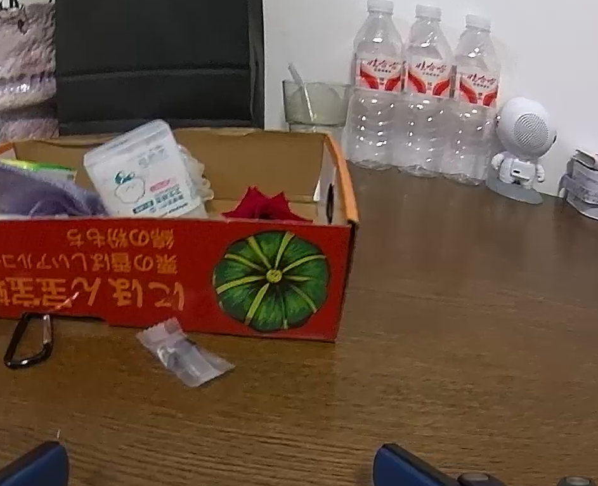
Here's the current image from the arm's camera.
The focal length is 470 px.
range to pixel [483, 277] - 0.354 m
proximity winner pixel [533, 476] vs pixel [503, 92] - pixel [533, 476]
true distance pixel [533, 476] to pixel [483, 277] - 0.195 m
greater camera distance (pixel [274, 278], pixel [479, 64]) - pixel [479, 64]
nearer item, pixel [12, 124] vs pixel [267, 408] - pixel [267, 408]
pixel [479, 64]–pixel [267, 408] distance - 0.512 m
